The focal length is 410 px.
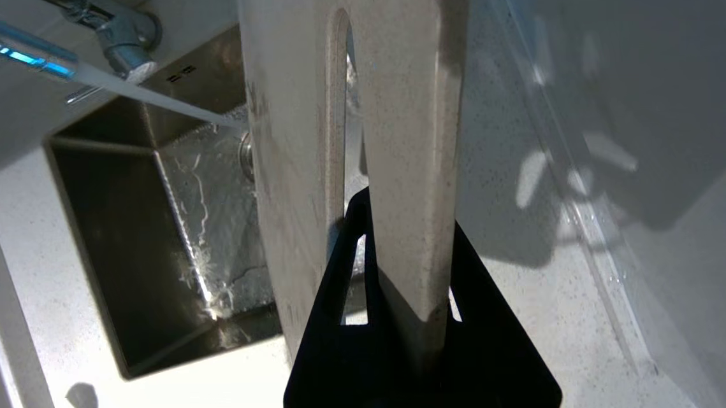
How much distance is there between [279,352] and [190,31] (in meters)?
0.463

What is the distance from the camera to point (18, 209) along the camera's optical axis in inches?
27.62

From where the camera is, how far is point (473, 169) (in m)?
0.464

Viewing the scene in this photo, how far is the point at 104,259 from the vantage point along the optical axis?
0.720 metres

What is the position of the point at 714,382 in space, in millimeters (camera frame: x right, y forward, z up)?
(309, 362, -157)

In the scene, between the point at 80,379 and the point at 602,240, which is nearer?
the point at 602,240

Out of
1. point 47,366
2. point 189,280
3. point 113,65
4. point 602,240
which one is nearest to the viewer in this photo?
point 602,240

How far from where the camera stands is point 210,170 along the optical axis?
0.859 meters

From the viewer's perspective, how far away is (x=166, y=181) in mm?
890

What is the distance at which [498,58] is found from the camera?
457mm

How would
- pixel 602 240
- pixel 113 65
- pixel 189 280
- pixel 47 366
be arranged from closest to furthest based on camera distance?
pixel 602 240 → pixel 113 65 → pixel 47 366 → pixel 189 280

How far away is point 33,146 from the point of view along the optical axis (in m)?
0.685

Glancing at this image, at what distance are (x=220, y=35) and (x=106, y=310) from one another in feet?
1.606

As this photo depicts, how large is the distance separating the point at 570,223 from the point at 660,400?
191 mm

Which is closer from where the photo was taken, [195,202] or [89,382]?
[89,382]

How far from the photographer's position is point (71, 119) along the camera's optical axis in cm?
66.0

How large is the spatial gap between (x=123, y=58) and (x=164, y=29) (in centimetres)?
8.2

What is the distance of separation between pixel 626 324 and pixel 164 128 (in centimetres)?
79.4

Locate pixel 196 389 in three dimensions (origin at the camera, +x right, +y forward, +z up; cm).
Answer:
(-23.6, 56.9, -26.2)

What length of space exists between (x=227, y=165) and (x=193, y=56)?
11.28 inches

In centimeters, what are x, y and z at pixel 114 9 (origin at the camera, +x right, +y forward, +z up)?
(-34.2, 55.8, 26.8)

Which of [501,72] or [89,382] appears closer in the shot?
[501,72]

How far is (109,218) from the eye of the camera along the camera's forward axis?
2.484ft
